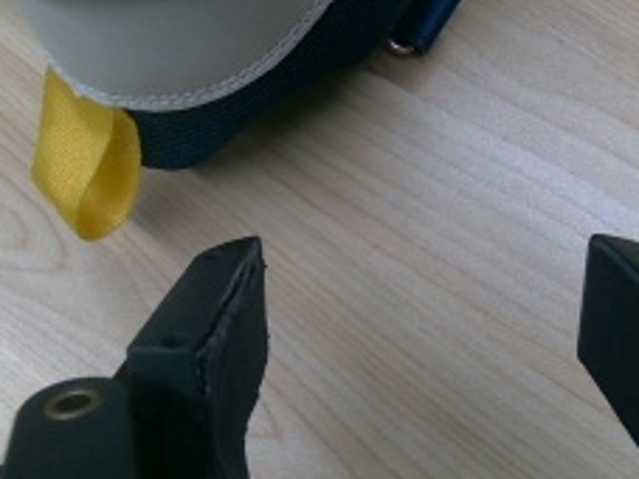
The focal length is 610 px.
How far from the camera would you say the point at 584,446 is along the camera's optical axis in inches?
5.87

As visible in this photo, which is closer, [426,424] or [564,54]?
[426,424]

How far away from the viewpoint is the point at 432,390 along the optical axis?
0.515 feet

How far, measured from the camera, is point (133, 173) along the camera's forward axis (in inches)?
5.84

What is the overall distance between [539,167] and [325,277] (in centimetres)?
6.8

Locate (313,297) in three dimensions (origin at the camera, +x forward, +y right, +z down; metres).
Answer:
(0.167, -0.001, 0.016)

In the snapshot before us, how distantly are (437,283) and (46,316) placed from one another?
0.107m

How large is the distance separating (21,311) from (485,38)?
0.155 metres

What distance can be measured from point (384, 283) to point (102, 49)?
0.297ft

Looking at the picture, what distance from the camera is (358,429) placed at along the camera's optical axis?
0.513ft

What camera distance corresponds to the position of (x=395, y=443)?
154 millimetres

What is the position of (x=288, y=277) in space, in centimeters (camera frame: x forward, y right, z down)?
(16.9, -0.8, 1.0)

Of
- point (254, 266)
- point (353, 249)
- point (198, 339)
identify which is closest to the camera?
point (198, 339)

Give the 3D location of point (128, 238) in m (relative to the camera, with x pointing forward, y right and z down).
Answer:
(0.177, -0.053, 0.000)

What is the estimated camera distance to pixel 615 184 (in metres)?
0.167

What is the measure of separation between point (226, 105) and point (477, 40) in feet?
0.291

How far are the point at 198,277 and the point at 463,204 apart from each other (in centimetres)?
10.0

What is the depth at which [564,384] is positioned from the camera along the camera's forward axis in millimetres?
154

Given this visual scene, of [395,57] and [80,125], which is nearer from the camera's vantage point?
[80,125]

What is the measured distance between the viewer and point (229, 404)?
0.078 meters

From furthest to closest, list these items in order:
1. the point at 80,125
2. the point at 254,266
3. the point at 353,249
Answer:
the point at 353,249 > the point at 80,125 > the point at 254,266

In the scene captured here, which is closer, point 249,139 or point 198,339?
point 198,339

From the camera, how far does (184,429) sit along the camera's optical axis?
0.071 m
